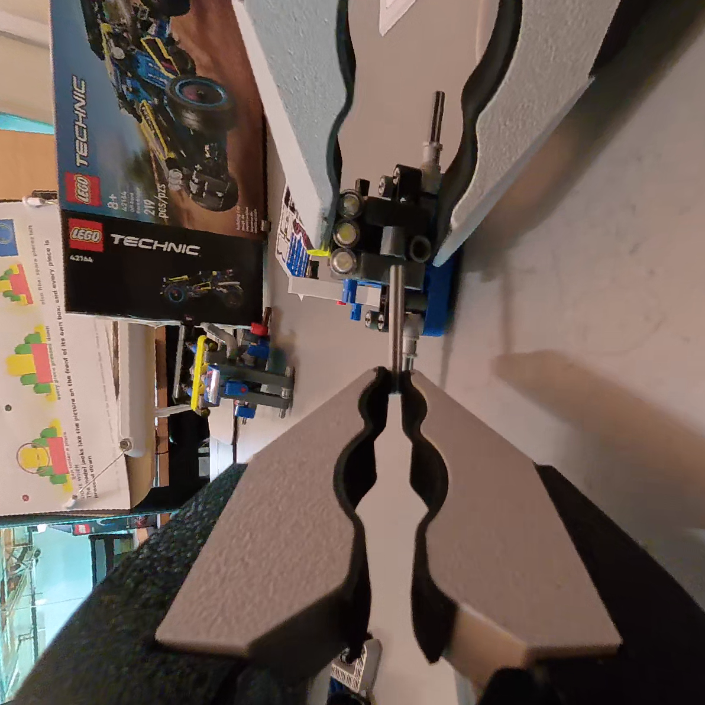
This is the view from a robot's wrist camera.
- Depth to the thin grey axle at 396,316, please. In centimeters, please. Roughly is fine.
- Approximately 15 centimeters
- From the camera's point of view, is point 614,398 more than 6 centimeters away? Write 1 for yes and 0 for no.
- 1
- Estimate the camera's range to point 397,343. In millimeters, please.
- Approximately 146 millimeters
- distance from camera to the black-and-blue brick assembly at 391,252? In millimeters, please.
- Approximately 148 millimeters
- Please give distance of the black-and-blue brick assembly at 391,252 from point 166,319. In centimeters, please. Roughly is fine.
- Approximately 28 centimeters
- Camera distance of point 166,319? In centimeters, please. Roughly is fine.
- Approximately 39 centimeters
